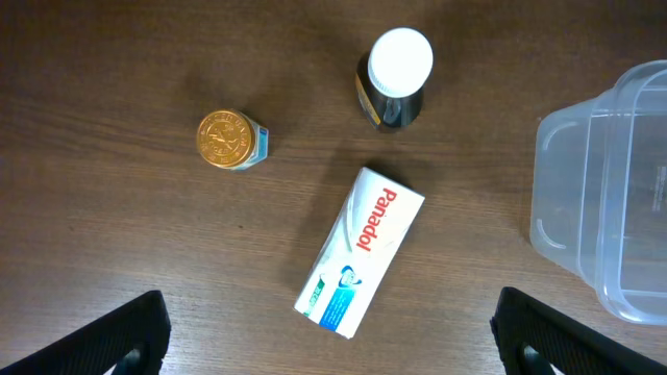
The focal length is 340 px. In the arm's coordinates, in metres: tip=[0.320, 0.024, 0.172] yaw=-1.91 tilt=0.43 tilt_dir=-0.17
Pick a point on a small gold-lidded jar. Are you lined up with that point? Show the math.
Small gold-lidded jar: at (232, 139)
Spot straight below the gripper: (349, 227)
Gap right in the image: about -0.078 m
Gap up in the image: about 0.062 m
Image right, in the arm's axes = (cos(yaw), sin(yaw)) = (cos(-1.91), sin(-1.91)) = (-0.333, -0.943)
Image up, in the arm's axes = (-sin(yaw), cos(yaw)) = (0.943, -0.333)
Move = gap right * image right + gap up * image up = -0.078 * (-0.333, -0.943) + 0.062 * (0.943, -0.333) = (0.084, 0.053) m
New position = tip + move = (0.320, 0.024) + (0.084, 0.053) = (0.404, 0.077) m
Distance to move = sqrt(0.084^2 + 0.053^2) = 0.099 m
Lined up (within 0.02 m)? 0.099 >= 0.02, so no
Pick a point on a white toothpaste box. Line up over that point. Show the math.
White toothpaste box: at (380, 207)
Spot straight below the gripper: (349, 227)
Gap right in the image: about 0.023 m
Gap up in the image: about 0.016 m
Image right, in the arm's axes = (cos(yaw), sin(yaw)) = (cos(-1.91), sin(-1.91)) = (-0.333, -0.943)
Image up, in the arm's axes = (-sin(yaw), cos(yaw)) = (0.943, -0.333)
Move = gap right * image right + gap up * image up = 0.023 * (-0.333, -0.943) + 0.016 * (0.943, -0.333) = (0.007, -0.027) m
New position = tip + move = (0.320, 0.024) + (0.007, -0.027) = (0.327, -0.003) m
Distance to move = sqrt(0.007^2 + (-0.027)^2) = 0.028 m
Lined up to begin with (within 0.02 m)? 0.028 >= 0.02, so no
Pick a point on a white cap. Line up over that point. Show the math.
White cap: at (401, 52)
Spot straight below the gripper: (349, 227)
Gap right in the image: about 0.027 m
Gap up in the image: about 0.098 m
Image right, in the arm's axes = (cos(yaw), sin(yaw)) = (cos(-1.91), sin(-1.91)) = (-0.333, -0.943)
Image up, in the arm's axes = (-sin(yaw), cos(yaw)) = (0.943, -0.333)
Move = gap right * image right + gap up * image up = 0.027 * (-0.333, -0.943) + 0.098 * (0.943, -0.333) = (0.083, -0.058) m
New position = tip + move = (0.320, 0.024) + (0.083, -0.058) = (0.403, -0.034) m
Distance to move = sqrt(0.083^2 + (-0.058)^2) = 0.101 m
Lined up to begin with (within 0.02 m)? 0.101 >= 0.02, so no
